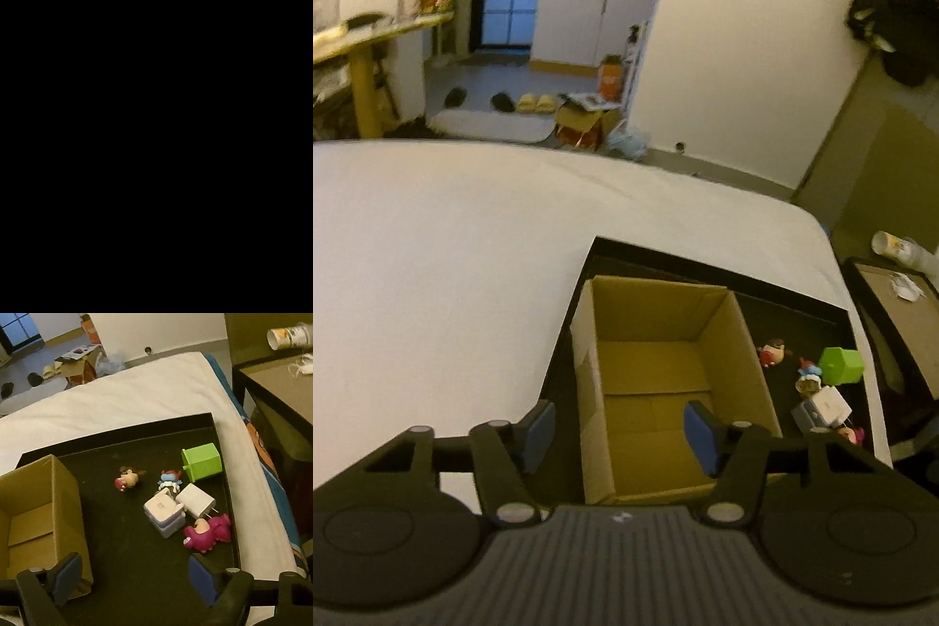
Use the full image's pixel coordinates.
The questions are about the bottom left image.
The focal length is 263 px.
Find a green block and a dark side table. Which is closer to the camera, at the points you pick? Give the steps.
Green block: at (203, 461), depth ~ 35.9 cm
Dark side table: at (303, 403), depth ~ 44.3 cm
Comparison: 35.9 < 44.3
Closer to the camera: green block
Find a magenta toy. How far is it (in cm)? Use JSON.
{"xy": [209, 531], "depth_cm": 31.4}
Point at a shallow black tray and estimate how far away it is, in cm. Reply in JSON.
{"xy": [137, 579], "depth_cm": 33.8}
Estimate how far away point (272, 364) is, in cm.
53.5
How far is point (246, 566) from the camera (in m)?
0.294
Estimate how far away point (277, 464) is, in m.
0.455
